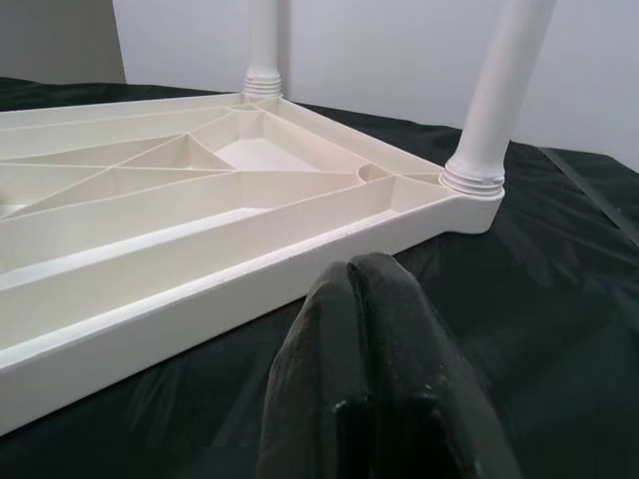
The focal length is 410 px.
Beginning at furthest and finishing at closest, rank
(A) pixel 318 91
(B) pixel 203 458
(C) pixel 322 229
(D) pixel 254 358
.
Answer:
(A) pixel 318 91, (C) pixel 322 229, (D) pixel 254 358, (B) pixel 203 458

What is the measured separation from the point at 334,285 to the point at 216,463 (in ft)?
0.36

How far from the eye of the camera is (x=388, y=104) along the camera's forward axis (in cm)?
56.8

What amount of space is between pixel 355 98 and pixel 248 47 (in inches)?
6.56

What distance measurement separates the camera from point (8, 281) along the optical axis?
21.3 centimetres

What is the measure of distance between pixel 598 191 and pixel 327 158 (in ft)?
0.98

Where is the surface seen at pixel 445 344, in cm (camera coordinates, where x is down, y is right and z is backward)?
(1.7, 2.0, -6.3)

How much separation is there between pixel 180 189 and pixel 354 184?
0.428ft

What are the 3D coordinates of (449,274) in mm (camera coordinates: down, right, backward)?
(27, 89, -272)

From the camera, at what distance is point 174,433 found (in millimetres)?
155

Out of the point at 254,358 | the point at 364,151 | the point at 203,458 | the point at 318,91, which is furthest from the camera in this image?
the point at 318,91

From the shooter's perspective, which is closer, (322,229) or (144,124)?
(322,229)

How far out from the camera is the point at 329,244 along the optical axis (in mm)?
226

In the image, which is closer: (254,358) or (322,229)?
(254,358)

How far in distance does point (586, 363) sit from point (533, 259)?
0.337 feet

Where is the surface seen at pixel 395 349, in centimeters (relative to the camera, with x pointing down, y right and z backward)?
(1.7, 1.2, -6.0)

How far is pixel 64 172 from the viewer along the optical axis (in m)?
0.28

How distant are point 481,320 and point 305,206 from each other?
126mm

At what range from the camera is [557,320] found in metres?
0.24

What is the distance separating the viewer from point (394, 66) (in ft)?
1.79

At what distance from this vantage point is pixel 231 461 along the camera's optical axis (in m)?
0.15

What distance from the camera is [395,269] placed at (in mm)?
82

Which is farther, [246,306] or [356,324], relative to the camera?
[246,306]
